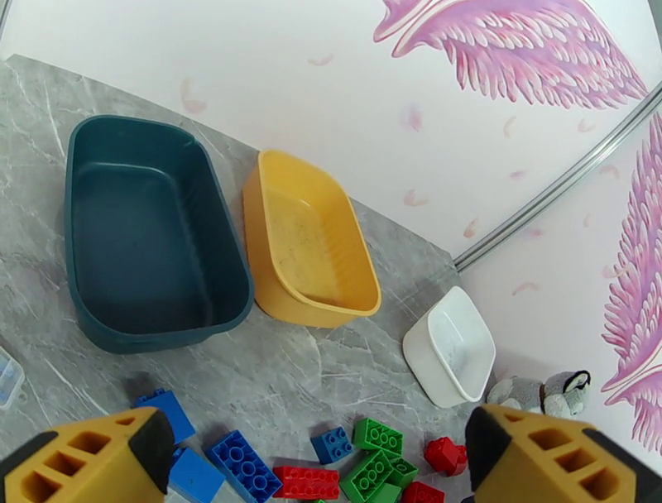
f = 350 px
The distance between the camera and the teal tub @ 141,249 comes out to 314 mm.
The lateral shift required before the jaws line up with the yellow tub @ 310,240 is 16 mm left.
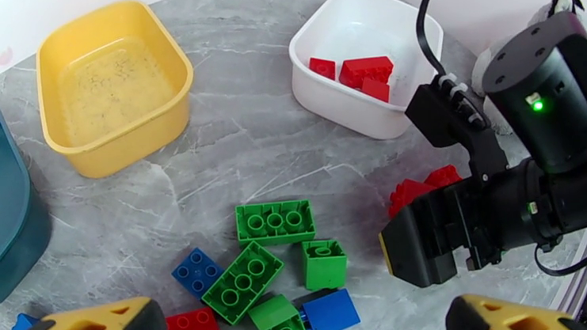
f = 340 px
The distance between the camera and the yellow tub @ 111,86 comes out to 349 mm.
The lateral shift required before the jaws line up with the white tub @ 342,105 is 34 mm right.
